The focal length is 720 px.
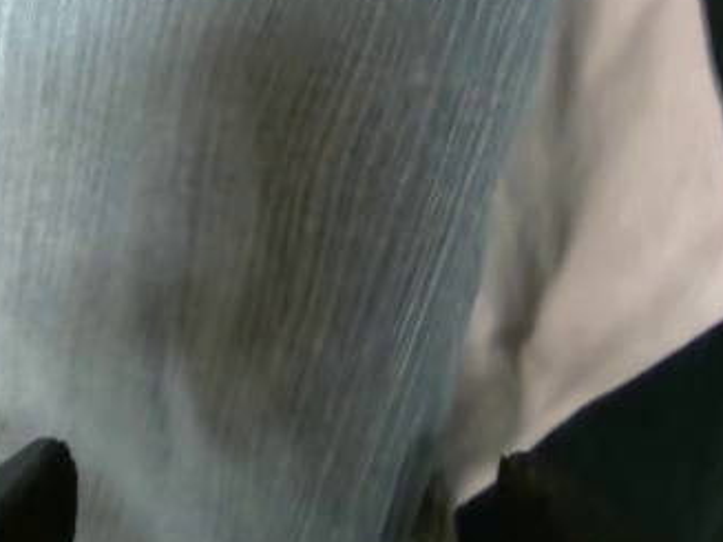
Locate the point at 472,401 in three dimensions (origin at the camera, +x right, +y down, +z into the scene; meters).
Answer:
(0.019, 0.022, 0.128)

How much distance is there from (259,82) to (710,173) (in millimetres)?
72

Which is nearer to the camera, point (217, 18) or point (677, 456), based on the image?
point (217, 18)

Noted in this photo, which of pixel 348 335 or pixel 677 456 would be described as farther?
pixel 677 456

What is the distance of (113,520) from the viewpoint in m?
0.124

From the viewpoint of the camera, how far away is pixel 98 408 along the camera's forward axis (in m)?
0.123

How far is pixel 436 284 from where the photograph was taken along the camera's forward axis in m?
0.121

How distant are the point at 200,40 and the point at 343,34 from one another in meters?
0.023

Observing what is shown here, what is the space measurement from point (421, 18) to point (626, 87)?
0.113ft

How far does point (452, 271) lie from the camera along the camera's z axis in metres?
0.121

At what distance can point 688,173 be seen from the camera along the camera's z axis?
117 mm

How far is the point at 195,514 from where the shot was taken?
127 mm

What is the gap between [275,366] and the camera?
0.122m

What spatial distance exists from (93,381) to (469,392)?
0.065 meters

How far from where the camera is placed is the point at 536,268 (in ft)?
0.397

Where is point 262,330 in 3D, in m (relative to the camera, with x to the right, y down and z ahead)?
(-0.017, 0.010, 0.122)

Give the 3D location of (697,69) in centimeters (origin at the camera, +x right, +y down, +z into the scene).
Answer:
(5.2, -3.2, 11.6)

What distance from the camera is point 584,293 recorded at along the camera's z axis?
121 millimetres

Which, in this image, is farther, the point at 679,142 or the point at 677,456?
the point at 677,456

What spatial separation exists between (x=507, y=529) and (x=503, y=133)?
0.059 meters

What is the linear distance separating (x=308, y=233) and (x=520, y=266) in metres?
0.035
